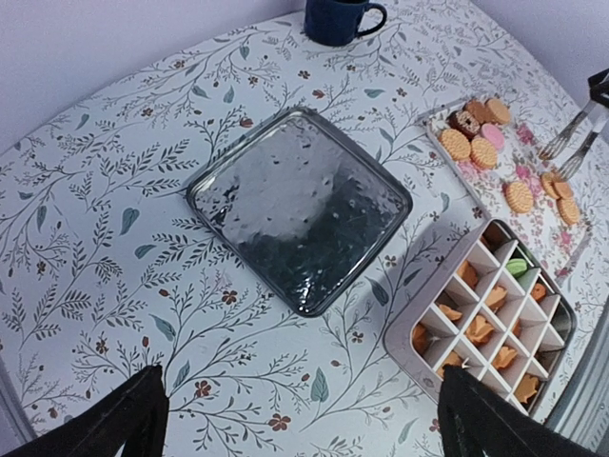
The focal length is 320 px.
How much is the width of the tray located at (297, 199)? Report lengths in cm.
19.4

Find the depth of the cookie located at (453, 140). Report lengths in cm.
38.9

What depth does the camera see the tray located at (297, 199) at? Report lengths in cm.
33.6

Tell me how far into the scene the dark blue mug sits, measured from the camera. Report lengths in cm.
39.5

